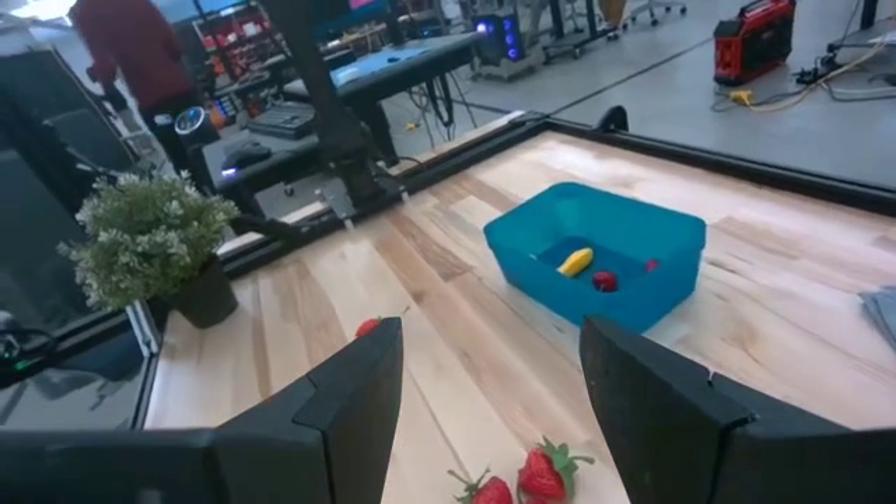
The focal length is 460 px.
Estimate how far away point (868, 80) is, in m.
2.540
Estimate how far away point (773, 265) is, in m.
0.410
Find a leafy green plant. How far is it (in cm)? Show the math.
Position in the image: (154, 224)
Endpoints: (102, 306), (180, 175)
Size in the image = sqrt((180 - 102)^2 + (306 - 175)^2) = 152 px
True size ≈ 17.5 cm
Distance from the camera = focal length * true size / size in the image = 460 * 17.5 / 152 = 53.0 cm
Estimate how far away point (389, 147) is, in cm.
124.0
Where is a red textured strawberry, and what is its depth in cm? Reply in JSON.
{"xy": [546, 478], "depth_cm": 28.6}
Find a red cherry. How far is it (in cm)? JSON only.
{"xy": [608, 279], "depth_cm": 44.2}
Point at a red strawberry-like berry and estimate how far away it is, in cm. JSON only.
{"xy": [496, 483], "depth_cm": 28.9}
